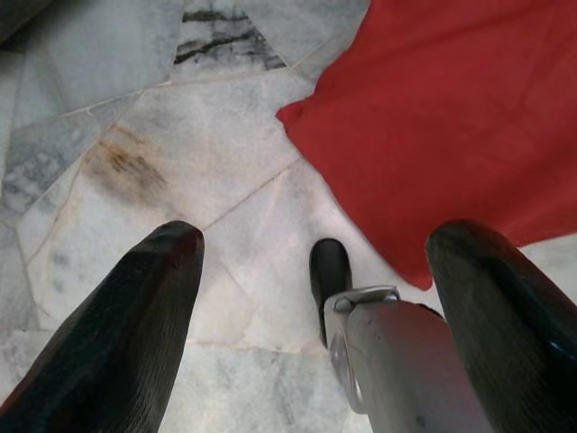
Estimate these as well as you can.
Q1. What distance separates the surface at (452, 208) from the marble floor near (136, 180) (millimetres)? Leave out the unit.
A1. 532

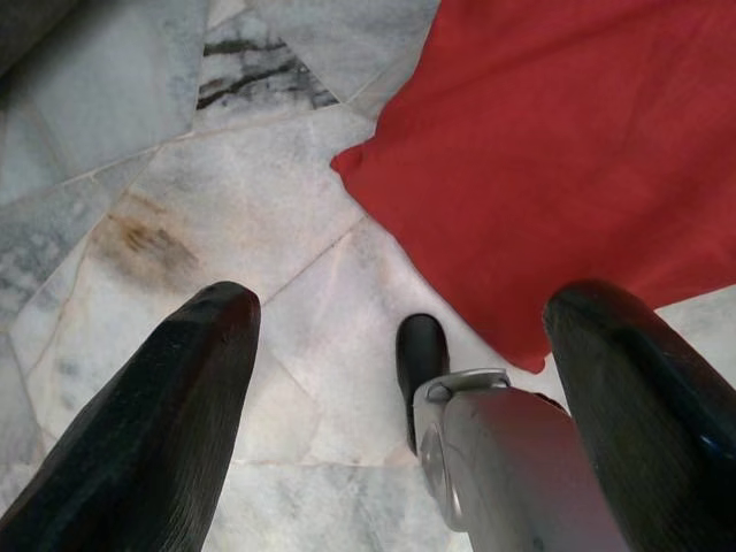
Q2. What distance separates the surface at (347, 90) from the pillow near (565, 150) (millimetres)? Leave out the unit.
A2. 375

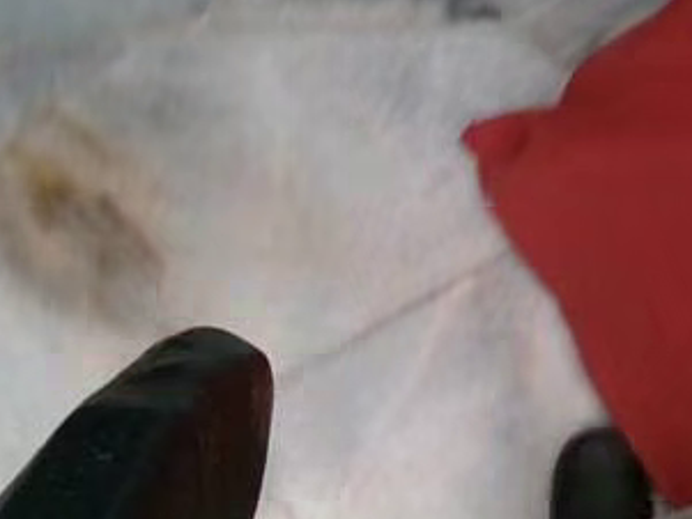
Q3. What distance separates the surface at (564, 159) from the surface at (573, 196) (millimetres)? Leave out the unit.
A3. 23

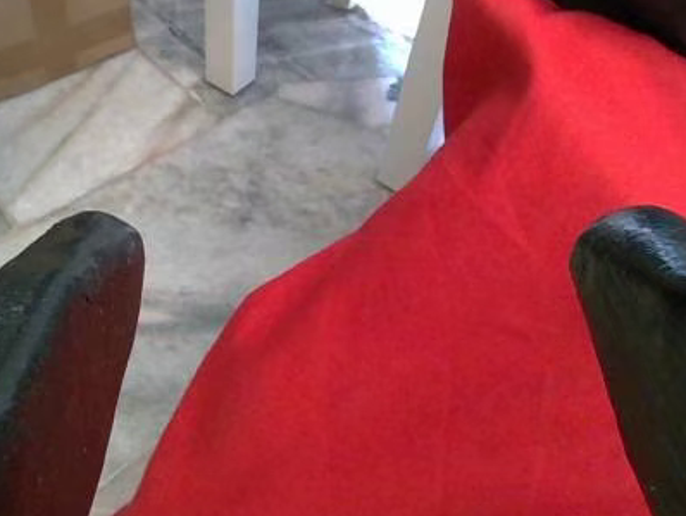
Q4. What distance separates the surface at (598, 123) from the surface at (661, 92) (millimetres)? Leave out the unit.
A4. 25

